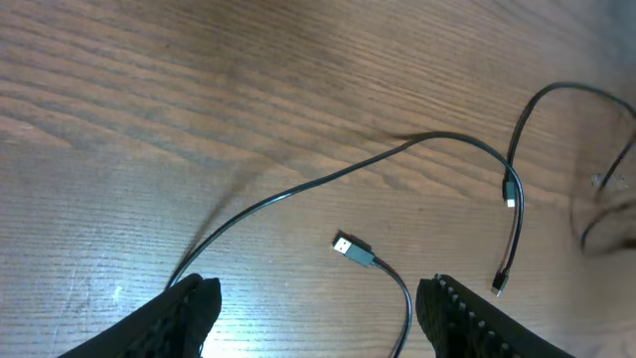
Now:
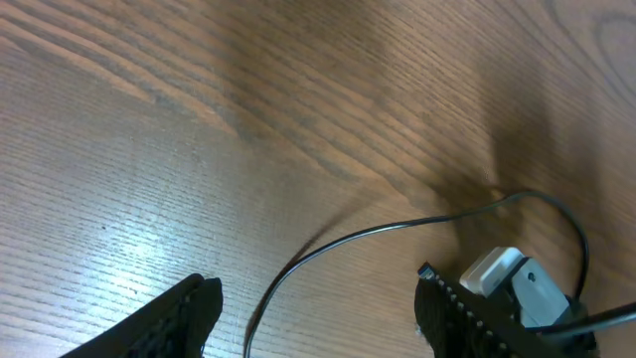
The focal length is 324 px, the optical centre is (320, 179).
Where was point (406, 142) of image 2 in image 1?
[279, 111]
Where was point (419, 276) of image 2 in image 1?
[334, 248]
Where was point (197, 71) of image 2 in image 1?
out of view
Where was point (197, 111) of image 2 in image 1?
[10, 131]
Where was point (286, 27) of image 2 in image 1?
[94, 15]
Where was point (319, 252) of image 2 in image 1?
[209, 250]
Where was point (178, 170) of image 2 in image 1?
[7, 201]
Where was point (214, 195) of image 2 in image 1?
[63, 218]
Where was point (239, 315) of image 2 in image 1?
hidden
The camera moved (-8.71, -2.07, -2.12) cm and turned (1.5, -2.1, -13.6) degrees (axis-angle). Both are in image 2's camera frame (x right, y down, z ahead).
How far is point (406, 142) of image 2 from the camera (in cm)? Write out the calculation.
Same point in image 1: (279, 111)
Lens distortion: small
With the camera's turn undone = (279, 111) rotated by (-1.5, 2.1, 13.6) degrees = (307, 114)
Disparity in x = 307 - 406 = -99 px
Pixels from centre = 307 - 320 = -13 px
Depth = (focal length × move right - pixels from centre × move ahead) / disparity = (324 × (-8.71) - (-13) × (-2.12)) / (-99) = (-2822.04 - 27.56) / (-99) = -2849.6 / (-99) = 28.8 cm
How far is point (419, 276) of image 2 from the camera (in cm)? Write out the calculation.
Same point in image 1: (334, 248)
Lens distortion: small
With the camera's turn undone = (334, 248) rotated by (-1.5, 2.1, 13.6) degrees = (328, 260)
Disparity in x = 328 - 419 = -91 px
Pixels from centre = 328 - 320 = 8 px
Depth = (focal length × move right - pixels from centre × move ahead) / disparity = (324 × (-8.71) - 8 × (-2.12)) / (-91) = (-2822.04 - (-16.96)) / (-91) = -2805.08 / (-91) = 30.8 cm
